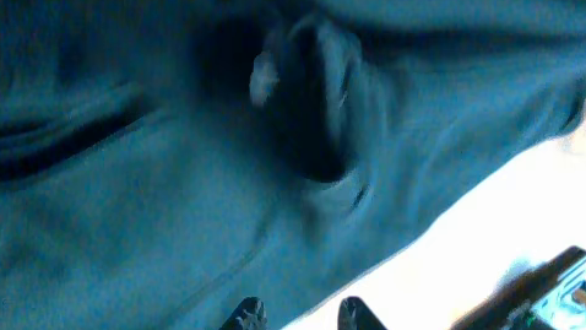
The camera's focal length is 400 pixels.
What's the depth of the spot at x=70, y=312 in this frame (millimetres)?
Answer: About 184 mm
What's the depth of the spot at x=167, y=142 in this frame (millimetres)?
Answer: About 193 mm
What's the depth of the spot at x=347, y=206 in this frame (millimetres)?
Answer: About 267 mm
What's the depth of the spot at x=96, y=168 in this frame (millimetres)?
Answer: About 178 mm
